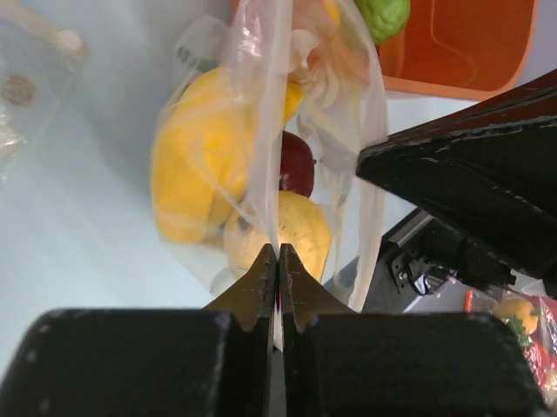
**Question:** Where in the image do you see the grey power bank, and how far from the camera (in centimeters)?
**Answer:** I'd need a view that shows the grey power bank, and this one doesn't.

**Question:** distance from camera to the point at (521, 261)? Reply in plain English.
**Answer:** The range from the camera to the point at (521, 261) is 12.3 cm.

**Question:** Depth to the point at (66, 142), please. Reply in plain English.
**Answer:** The point at (66, 142) appears at a camera distance of 29.1 cm.

